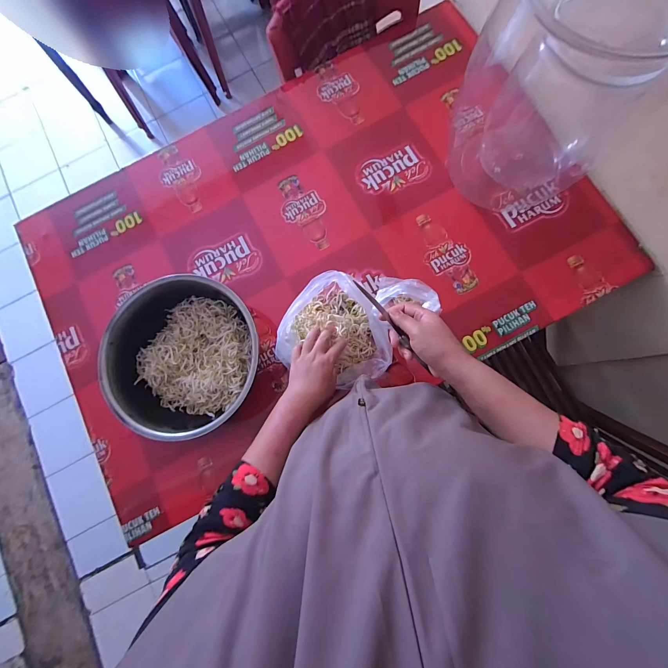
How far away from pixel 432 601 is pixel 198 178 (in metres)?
0.85

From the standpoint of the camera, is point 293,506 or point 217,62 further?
point 217,62

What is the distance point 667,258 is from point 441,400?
0.59 meters

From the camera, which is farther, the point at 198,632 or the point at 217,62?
the point at 217,62

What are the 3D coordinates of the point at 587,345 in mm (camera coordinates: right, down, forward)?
(744, 35, 884)

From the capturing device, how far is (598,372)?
891 mm

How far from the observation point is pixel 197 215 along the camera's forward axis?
2.332 feet

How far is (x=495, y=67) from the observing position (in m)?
0.52

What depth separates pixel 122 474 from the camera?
0.63 metres

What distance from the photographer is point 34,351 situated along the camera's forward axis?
60.49 inches

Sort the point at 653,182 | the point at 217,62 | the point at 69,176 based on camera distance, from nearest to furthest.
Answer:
the point at 653,182 → the point at 217,62 → the point at 69,176

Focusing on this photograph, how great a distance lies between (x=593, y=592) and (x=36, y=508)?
6.442ft

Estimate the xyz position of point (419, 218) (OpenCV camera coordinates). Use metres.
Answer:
(0.189, -0.255, 0.666)

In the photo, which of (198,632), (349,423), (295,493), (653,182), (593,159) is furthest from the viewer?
(593,159)

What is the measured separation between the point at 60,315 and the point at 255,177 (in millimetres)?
544

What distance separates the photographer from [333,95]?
0.73 meters

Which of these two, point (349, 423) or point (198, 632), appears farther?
point (349, 423)

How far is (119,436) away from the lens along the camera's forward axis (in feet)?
2.10

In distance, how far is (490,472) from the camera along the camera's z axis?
0.23 meters

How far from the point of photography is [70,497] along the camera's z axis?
1382mm

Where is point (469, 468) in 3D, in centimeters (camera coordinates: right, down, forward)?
(10.5, 10.4, 23.4)

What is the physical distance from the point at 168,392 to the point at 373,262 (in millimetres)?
508

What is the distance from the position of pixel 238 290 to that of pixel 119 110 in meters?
1.64
